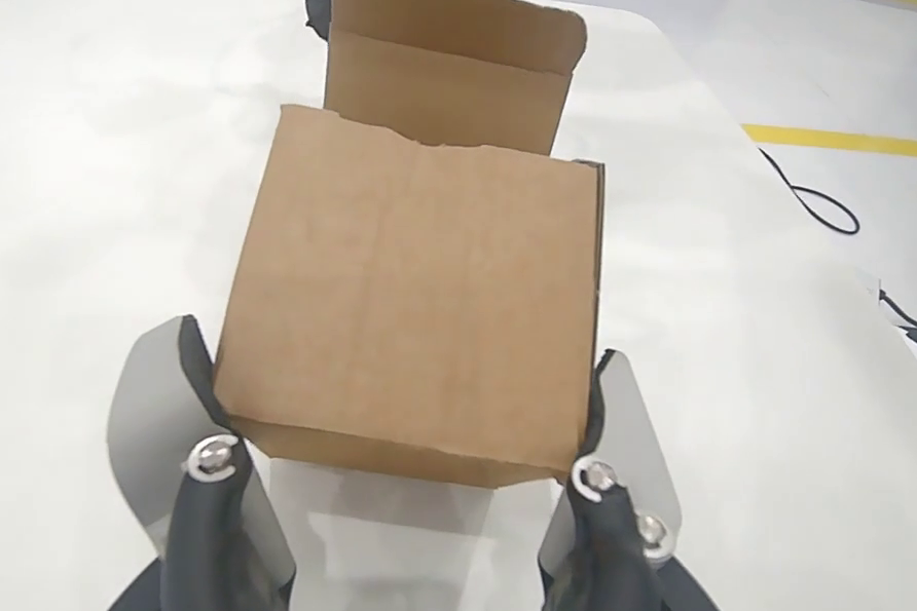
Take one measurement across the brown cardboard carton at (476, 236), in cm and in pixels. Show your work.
Real size ≈ 8.2 cm
Endpoints: (256, 202), (599, 256)
Size in the image = √((599 - 256)² + (256 - 202)²) = 347 px
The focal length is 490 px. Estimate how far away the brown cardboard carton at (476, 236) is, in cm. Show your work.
Depth = focal length × real size / size in the image = 490 × 8.2 / 347 = 11.6 cm
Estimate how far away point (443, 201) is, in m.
0.117
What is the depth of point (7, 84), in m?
0.297
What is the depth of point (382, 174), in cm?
12.0
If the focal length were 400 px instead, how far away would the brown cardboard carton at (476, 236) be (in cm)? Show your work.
Depth = focal length × real size / size in the image = 400 × 8.2 / 347 = 9.5 cm
